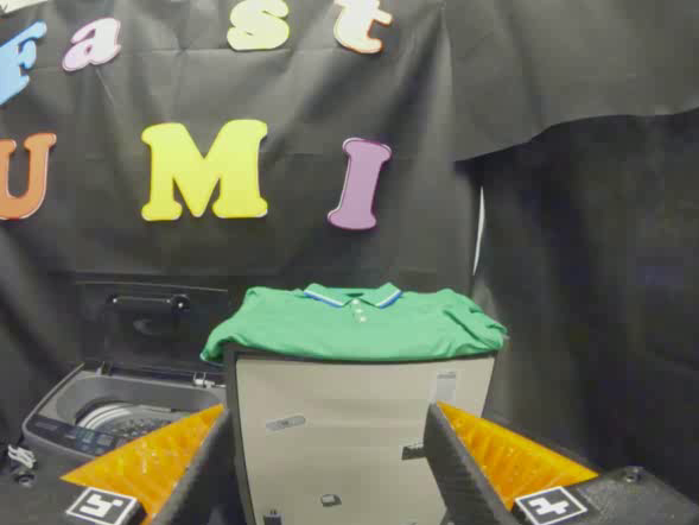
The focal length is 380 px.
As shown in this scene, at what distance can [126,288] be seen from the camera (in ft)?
3.30

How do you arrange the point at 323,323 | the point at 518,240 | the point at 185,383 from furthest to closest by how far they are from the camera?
the point at 518,240
the point at 185,383
the point at 323,323

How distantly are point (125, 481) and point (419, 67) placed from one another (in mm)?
1308

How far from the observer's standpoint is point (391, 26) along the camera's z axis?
1047 mm

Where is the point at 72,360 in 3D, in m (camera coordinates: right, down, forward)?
(-0.930, 0.384, 1.001)

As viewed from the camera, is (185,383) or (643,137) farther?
(185,383)

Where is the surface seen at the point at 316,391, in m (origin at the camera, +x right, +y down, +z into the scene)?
(-0.043, 0.198, 0.484)

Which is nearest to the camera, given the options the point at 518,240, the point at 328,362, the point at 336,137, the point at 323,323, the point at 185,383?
the point at 328,362

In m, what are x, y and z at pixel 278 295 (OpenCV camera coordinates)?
(-0.124, 0.066, 0.660)

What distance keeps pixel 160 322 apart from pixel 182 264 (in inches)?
13.67

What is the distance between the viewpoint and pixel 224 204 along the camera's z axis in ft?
3.33

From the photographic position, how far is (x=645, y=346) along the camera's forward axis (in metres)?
0.53

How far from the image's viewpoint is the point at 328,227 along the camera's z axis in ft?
3.63

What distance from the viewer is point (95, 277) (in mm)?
977

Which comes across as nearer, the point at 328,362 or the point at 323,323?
the point at 328,362

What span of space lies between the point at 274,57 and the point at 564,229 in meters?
0.97

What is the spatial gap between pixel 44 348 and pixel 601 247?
1.62m

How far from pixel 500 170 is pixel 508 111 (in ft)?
0.82

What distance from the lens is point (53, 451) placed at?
41.9cm

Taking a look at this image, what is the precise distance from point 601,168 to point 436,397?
22.69 inches

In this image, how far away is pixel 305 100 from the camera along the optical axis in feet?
3.34

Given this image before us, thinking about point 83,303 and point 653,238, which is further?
point 83,303

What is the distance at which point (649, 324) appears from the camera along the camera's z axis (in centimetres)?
51.9
